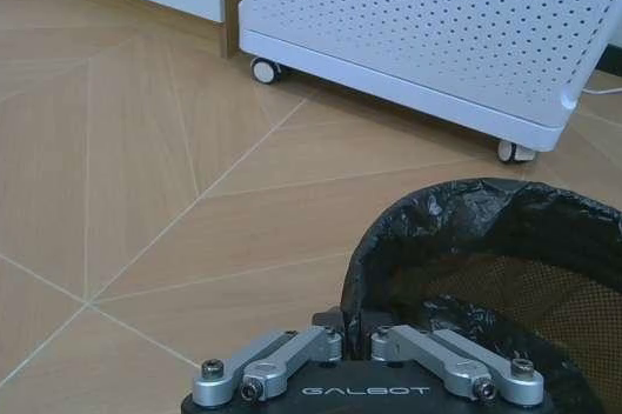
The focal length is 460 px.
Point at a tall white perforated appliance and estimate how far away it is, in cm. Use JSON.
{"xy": [479, 26], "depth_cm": 63.3}
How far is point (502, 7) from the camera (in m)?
0.61
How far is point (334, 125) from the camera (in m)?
0.79
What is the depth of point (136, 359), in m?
0.47
